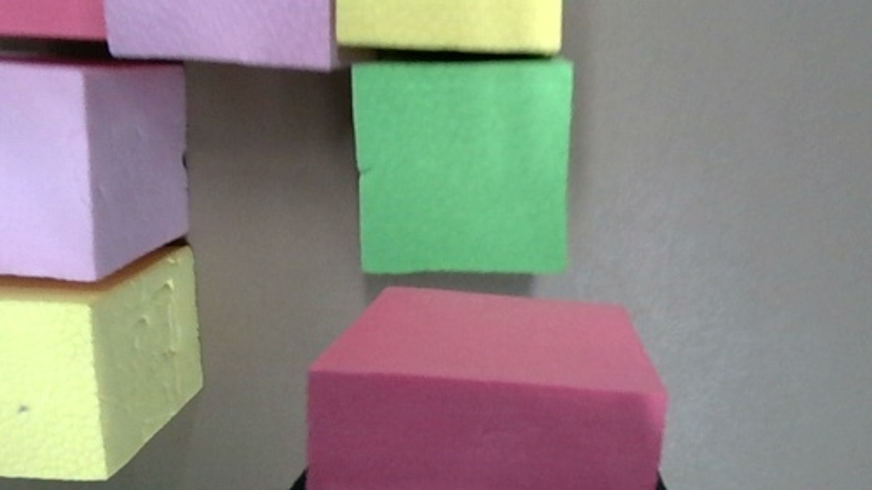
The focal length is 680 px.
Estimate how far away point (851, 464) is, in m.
0.272
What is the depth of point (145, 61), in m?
0.222
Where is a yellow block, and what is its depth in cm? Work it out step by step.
Position in the image: (79, 367)
Endpoints: (85, 285), (85, 478)
Size in pixels = 478 − 285 = 193 px
Actual size ≈ 6.0 cm
Distance = focal length × actual size ÷ size in pixels = 680 × 6.0 ÷ 193 = 21.1 cm
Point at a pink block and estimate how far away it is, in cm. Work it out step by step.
Position in the image: (485, 428)
Endpoints: (308, 461), (655, 464)
Size in pixels = √((655 − 308)² + (464 − 461)²) = 347 px
Actual size ≈ 5.7 cm
Distance = focal length × actual size ÷ size in pixels = 680 × 5.7 ÷ 347 = 11.2 cm
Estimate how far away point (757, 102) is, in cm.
24.0
